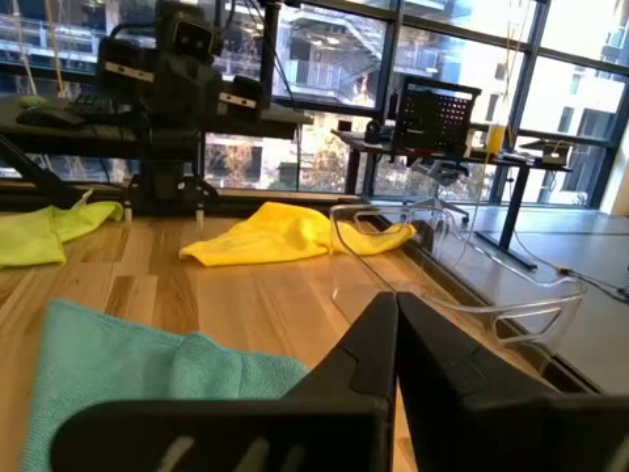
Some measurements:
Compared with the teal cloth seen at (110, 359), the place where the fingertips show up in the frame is higher.
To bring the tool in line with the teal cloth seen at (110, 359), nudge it left.
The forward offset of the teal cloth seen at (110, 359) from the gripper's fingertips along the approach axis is 19.3 centimetres.
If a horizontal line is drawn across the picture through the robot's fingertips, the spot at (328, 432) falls below it.
